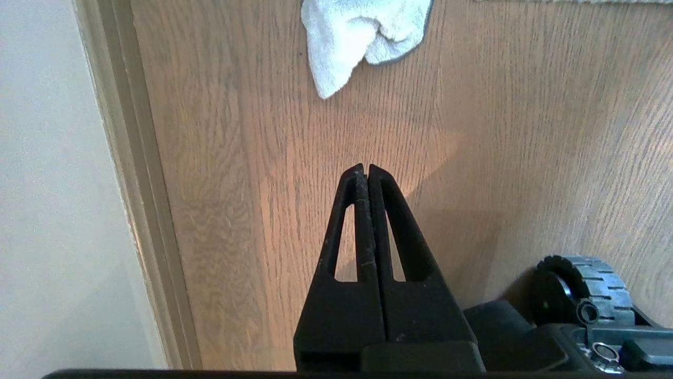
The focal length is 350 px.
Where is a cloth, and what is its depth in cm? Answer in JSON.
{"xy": [363, 39], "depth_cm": 36.6}
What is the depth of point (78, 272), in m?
0.36
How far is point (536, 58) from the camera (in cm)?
42.4
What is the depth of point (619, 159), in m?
0.47
